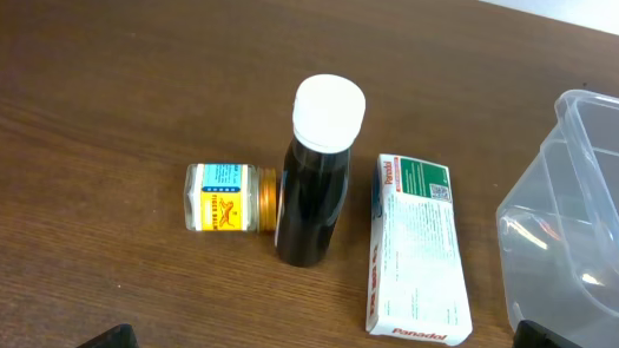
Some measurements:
The green label @ <426, 183> has a width of 1.3 in.
The width of the white cap @ <329, 105> is 1.1 in.
Comparing how far the green label @ <426, 183> and the small yellow-labelled jar @ <229, 189> are from the camera, the farther is the green label.
